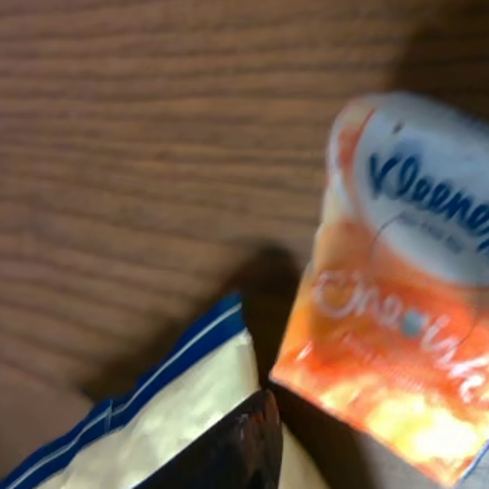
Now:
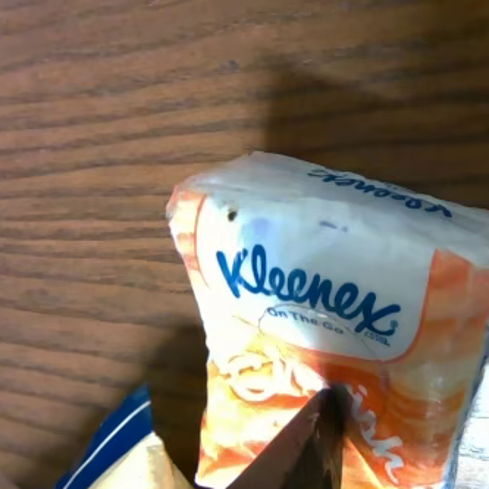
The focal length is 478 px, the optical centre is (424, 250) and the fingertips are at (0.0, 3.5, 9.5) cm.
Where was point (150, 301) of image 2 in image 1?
[239, 224]
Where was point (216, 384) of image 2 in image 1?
[309, 291]
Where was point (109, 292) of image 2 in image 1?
[201, 214]
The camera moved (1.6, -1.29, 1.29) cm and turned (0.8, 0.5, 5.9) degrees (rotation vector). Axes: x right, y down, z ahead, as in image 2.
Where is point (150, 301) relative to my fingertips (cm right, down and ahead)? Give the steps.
Match in image 1: (239, 224)
Lens distortion: small
Without the rotation = (239, 224) rotated by (-0.8, -0.5, -5.9) degrees = (233, 250)
Disparity in x = 233 - 150 = 83 px
Pixels from centre = 233 - 424 = -191 px
Depth = (focal length * move right - pixels from centre * move ahead) / disparity = (478 * 1.6 - (-191) * 1.29) / 83 = (764.8 - (-246.39)) / 83 = 1011.19 / 83 = 12.2 cm
Right of the camera = (x - centre x) * depth / focal length = (150 - 424) * 12.2 / 478 = -7.0 cm
Down from the camera = (y - centre y) * depth / focal length = (301 - 250) * 12.2 / 478 = 1.3 cm
Offset = (right, down, depth) - fingertips = (-7.0, 1.3, 12.2) - (0.0, 3.5, 9.5) = (-7.0, -2.2, 2.7) cm
Between the fingers? no
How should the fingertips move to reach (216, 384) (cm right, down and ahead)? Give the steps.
Match in image 1: (309, 291)
Lens distortion: small
Without the rotation = (309, 291) rotated by (-0.8, -0.5, -5.9) degrees = (310, 310)
Disparity in x = 310 - 216 = 94 px
Pixels from centre = 310 - 424 = -114 px
Depth = (focal length * move right - pixels from centre * move ahead) / disparity = (478 * 1.6 - (-114) * 1.29) / 94 = (764.8 - (-147.06)) / 94 = 911.86 / 94 = 9.7 cm
Right of the camera = (x - centre x) * depth / focal length = (216 - 424) * 9.7 / 478 = -4.2 cm
Down from the camera = (y - centre y) * depth / focal length = (384 - 250) * 9.7 / 478 = 2.7 cm
Offset = (right, down, depth) - fingertips = (-4.2, 2.7, 9.7) - (0.0, 3.5, 9.5) = (-4.2, -0.8, 0.2) cm
Between the fingers? maybe
